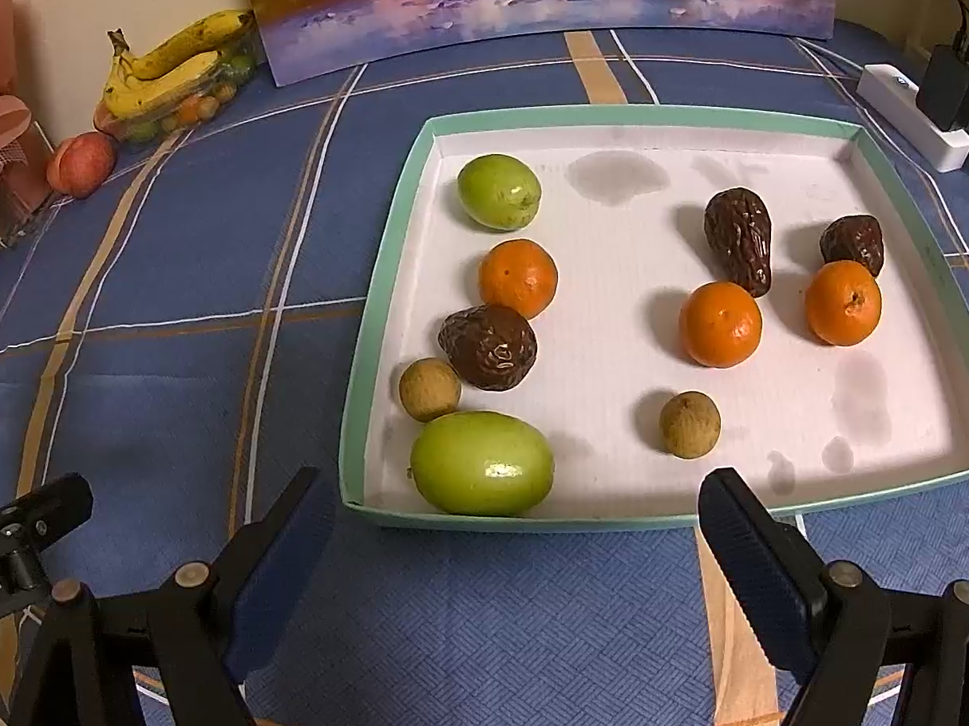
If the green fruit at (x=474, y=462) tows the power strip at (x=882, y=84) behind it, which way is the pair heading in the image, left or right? Left.
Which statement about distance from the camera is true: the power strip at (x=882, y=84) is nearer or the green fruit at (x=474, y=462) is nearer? The green fruit is nearer.
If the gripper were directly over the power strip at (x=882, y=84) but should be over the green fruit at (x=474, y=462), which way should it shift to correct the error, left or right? Left.
